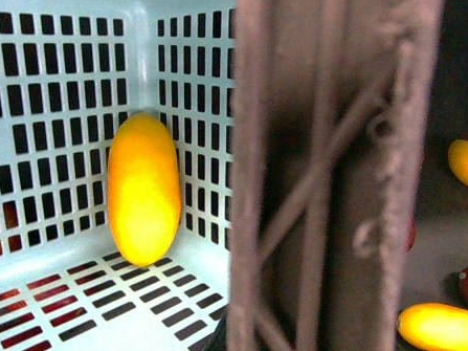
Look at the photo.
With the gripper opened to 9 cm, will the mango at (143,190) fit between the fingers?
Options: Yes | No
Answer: Yes
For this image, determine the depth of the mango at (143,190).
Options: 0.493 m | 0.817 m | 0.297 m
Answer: 0.297 m
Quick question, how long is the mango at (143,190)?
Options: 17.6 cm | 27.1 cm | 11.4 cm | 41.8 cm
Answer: 11.4 cm
